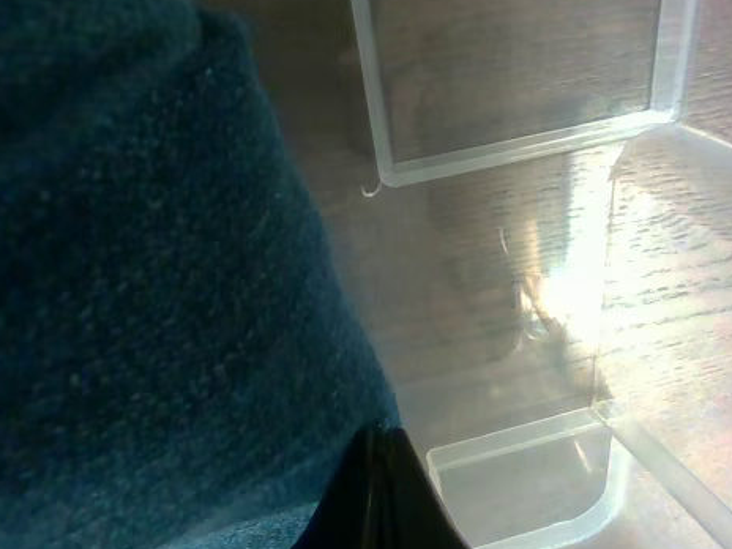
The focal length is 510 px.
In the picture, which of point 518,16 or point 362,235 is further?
point 362,235

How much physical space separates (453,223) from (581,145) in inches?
1.54

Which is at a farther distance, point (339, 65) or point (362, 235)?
point (362, 235)

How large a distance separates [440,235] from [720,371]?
131 mm

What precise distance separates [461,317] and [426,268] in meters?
0.021

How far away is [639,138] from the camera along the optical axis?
134mm

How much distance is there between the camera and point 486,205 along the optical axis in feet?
0.448

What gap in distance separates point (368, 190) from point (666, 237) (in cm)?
9.4

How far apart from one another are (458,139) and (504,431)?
0.108 m

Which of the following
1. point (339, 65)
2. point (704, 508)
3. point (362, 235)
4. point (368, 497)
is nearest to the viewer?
point (368, 497)

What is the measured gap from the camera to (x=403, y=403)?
0.545 feet

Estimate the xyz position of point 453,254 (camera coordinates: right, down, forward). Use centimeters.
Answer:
(2.5, -0.5, 14.2)

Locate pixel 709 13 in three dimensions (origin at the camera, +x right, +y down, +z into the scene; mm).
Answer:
(85, -64, 122)

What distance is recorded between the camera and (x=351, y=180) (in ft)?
0.417

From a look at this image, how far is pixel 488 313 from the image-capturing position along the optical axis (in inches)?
6.08

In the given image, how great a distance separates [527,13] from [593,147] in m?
0.040

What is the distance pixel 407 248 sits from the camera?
5.47 inches

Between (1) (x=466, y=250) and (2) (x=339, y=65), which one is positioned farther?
(1) (x=466, y=250)

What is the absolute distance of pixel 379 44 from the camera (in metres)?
0.113

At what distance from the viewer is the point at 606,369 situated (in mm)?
175

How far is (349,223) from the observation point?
133 mm

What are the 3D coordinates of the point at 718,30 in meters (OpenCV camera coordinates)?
(0.089, -0.061, 0.124)

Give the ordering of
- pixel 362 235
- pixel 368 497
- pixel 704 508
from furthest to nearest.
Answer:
1. pixel 704 508
2. pixel 362 235
3. pixel 368 497
